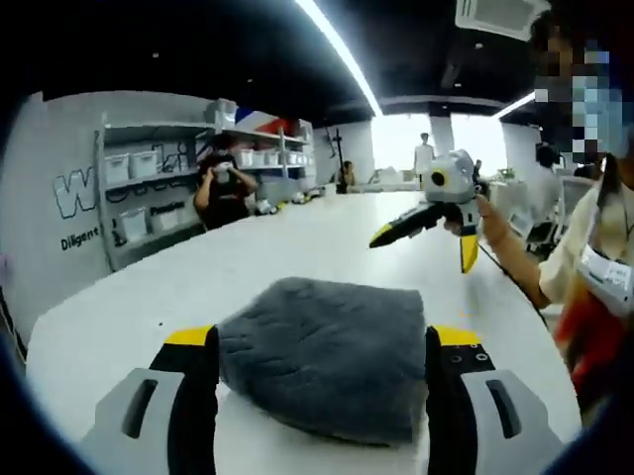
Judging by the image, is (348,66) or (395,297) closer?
(395,297)

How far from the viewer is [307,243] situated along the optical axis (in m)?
0.62

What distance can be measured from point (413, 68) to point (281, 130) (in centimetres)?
290.4

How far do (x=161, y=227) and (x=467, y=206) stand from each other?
7.634 feet

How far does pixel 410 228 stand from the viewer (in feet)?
1.01

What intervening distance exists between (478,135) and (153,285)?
6.32m

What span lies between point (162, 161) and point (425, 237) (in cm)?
291.7

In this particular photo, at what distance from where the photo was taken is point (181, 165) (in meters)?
2.31

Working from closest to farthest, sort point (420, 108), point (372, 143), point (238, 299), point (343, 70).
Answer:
point (238, 299)
point (343, 70)
point (420, 108)
point (372, 143)

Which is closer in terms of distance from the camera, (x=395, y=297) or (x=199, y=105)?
(x=395, y=297)

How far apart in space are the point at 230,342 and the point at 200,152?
127.05 inches

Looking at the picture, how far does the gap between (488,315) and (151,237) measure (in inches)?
88.03

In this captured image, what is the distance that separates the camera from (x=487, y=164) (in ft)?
12.77

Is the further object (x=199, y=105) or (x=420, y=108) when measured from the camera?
(x=420, y=108)

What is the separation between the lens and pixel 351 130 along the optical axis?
5747mm

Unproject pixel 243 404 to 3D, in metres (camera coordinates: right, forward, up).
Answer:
(-0.075, 0.145, -0.162)

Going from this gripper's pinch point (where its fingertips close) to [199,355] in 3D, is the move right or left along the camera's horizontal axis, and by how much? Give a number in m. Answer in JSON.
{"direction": "left", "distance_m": 0.053}

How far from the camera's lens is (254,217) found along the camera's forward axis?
1278 millimetres

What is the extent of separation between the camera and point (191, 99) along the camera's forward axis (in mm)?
2187

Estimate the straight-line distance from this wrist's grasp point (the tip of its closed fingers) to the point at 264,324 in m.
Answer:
0.07

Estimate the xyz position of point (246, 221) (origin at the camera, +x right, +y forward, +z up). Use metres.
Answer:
(-0.441, 1.186, 0.093)

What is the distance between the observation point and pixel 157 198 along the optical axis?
1994mm

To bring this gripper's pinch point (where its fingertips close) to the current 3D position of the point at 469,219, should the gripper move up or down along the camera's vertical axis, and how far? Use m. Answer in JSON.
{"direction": "up", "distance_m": 0.073}

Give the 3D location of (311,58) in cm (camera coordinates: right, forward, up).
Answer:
(-13.7, 227.0, 262.6)

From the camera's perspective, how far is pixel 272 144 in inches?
160.81

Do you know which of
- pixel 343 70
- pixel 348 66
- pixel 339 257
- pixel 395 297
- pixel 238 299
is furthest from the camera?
pixel 343 70

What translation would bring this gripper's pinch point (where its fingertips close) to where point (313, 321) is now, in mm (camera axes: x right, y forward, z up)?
(-4, 53, -25)
